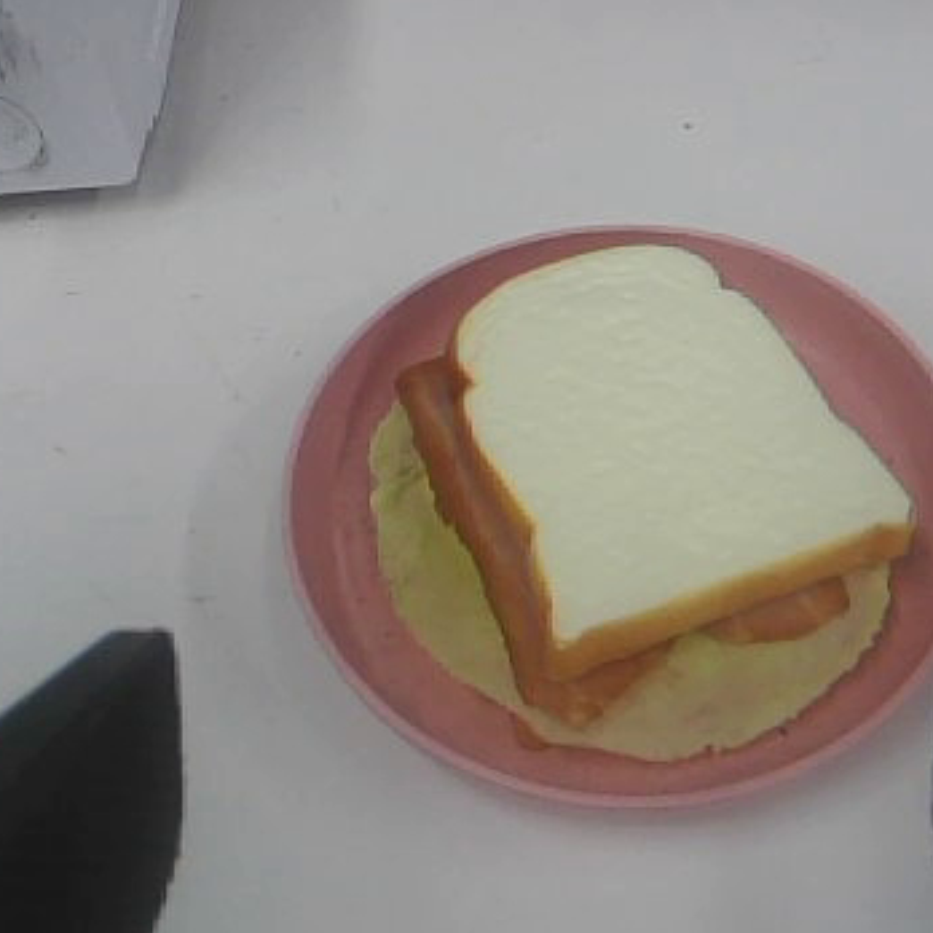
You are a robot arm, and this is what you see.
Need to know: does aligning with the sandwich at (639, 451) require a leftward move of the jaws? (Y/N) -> N
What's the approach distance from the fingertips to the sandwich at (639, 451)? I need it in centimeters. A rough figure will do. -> Roughly 24cm
